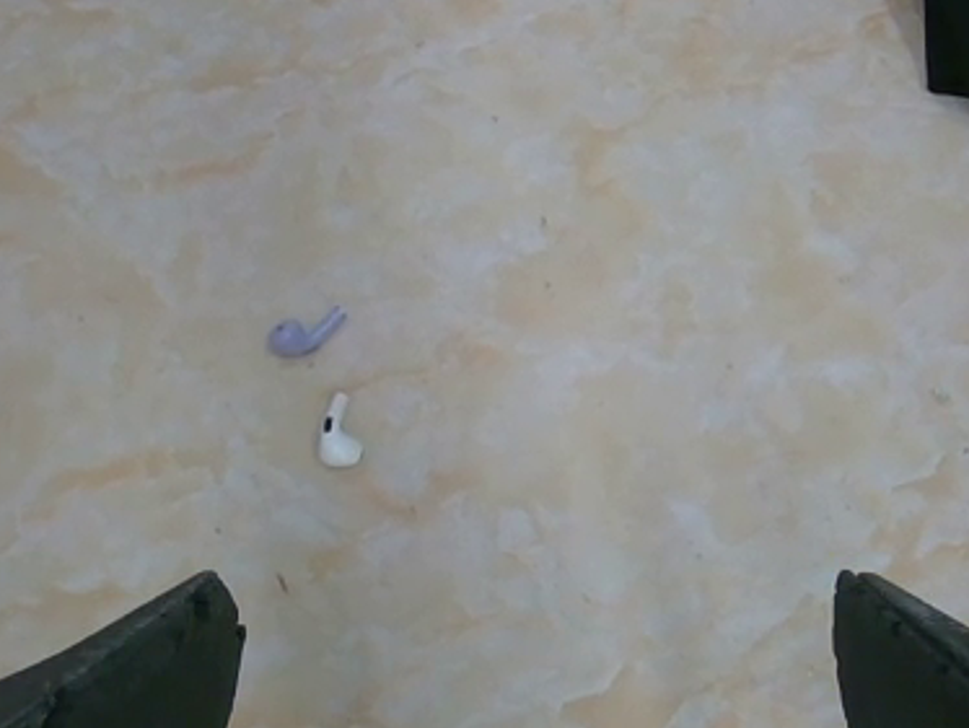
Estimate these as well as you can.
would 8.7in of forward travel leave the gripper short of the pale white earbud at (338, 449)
No.
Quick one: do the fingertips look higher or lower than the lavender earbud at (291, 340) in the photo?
Lower.
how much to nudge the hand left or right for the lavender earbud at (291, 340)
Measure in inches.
4.0 to the left
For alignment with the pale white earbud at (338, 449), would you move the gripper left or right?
left
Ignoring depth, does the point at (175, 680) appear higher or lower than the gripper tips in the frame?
Lower.
